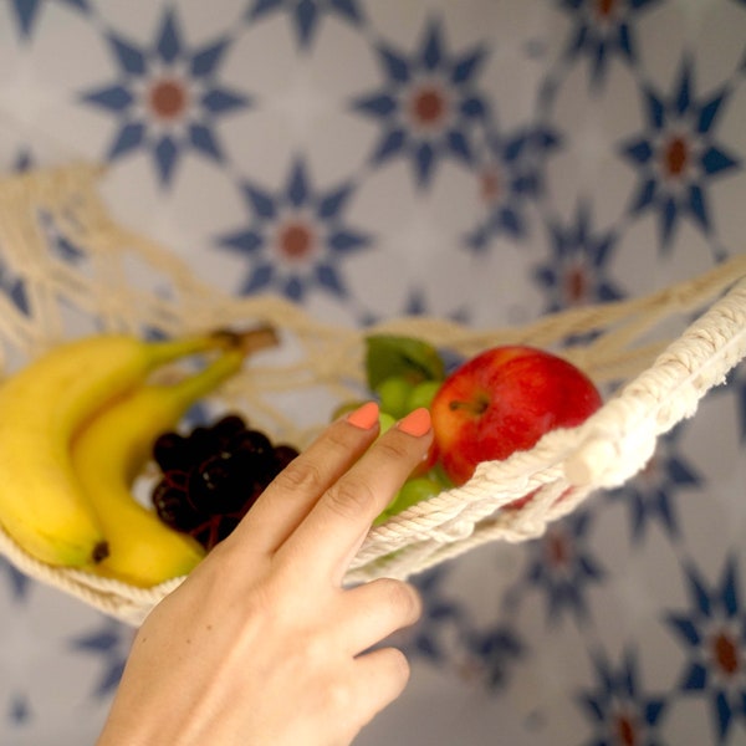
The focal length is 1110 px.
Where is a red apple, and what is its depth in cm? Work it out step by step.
Position in the image: (506, 405)
Endpoints: (435, 437), (583, 373)
Size in pixels = √((583 - 435)² + (437 - 373)²) = 161 px
True size ≈ 7.2 cm
Depth = focal length × true size / size in pixels = 1110 × 7.2 / 161 = 49.6 cm
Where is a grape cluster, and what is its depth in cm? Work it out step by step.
Position in the image: (214, 476)
Endpoints: (158, 515), (267, 438)
Size in pixels = √((267 - 158)² + (515 - 438)²) = 133 px
True size ≈ 6.5 cm
Depth = focal length × true size / size in pixels = 1110 × 6.5 / 133 = 54.2 cm
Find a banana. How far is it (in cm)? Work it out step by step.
Position in the image: (126, 461)
Endpoints: (111, 576), (248, 332)
Size in pixels = √((248 - 111)² + (576 - 332)²) = 280 px
True size ≈ 15.1 cm
Depth = focal length × true size / size in pixels = 1110 × 15.1 / 280 = 59.9 cm
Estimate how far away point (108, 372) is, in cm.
61.7
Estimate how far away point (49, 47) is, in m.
0.716
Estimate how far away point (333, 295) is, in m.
0.837
